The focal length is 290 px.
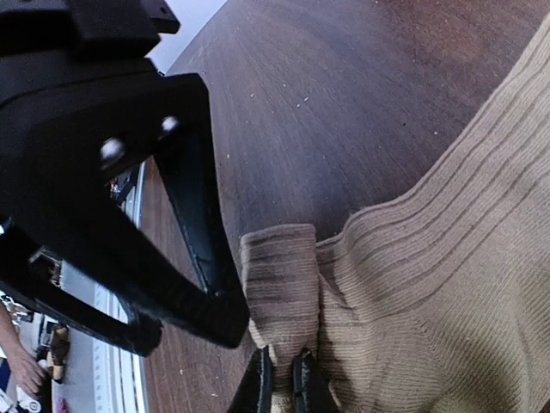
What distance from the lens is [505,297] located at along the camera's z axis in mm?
57

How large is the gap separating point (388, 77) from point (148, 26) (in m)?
0.097

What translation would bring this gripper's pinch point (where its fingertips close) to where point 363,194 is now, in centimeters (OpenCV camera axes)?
(2.9, -5.8, 1.2)

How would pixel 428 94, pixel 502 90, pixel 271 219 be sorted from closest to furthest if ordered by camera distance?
pixel 502 90 → pixel 428 94 → pixel 271 219

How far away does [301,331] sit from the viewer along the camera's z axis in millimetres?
87

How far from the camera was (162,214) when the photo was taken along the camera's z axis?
0.222 meters

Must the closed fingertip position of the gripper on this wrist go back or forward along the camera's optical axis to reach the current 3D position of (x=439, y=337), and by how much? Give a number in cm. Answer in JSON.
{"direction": "back", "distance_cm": 2.6}

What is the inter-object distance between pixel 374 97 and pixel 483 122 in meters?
0.049

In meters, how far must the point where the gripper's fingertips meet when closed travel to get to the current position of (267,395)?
0.024

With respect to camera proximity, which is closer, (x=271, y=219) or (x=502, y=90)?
(x=502, y=90)

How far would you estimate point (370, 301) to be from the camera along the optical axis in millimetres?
83

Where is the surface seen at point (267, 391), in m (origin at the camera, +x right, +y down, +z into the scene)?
(-0.003, 0.051, 0.069)

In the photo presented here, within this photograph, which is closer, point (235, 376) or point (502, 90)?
point (502, 90)

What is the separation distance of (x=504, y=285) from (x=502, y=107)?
0.057m

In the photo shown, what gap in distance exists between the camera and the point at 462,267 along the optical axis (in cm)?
6.9

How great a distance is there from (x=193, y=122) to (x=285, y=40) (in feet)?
0.483

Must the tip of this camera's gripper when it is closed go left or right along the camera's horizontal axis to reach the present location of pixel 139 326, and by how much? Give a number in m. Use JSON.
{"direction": "left", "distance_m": 0.056}

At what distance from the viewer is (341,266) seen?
3.82 inches

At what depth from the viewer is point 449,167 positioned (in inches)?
3.25

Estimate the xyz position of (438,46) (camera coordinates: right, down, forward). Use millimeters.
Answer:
(67, -66, 98)

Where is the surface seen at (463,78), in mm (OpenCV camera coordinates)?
(69, -47, 87)

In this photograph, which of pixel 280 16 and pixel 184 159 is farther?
pixel 280 16

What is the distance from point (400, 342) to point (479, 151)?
6.3cm

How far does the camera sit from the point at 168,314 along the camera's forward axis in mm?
61

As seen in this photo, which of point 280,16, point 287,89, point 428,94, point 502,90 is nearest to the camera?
point 502,90

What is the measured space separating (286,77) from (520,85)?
130mm

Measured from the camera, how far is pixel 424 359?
66 mm
